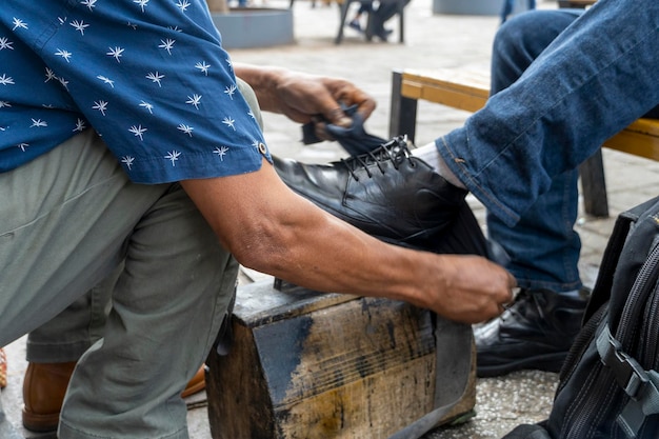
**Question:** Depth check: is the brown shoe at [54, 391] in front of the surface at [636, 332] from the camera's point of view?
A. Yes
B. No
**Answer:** B.

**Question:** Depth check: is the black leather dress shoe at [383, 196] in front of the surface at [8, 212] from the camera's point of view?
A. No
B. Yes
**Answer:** A.

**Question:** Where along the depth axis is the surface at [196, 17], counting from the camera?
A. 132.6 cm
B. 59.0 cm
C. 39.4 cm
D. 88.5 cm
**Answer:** A.

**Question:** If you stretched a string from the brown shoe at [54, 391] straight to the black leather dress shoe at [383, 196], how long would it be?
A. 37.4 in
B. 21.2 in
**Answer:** B.

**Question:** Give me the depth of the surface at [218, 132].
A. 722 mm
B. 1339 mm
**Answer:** B.

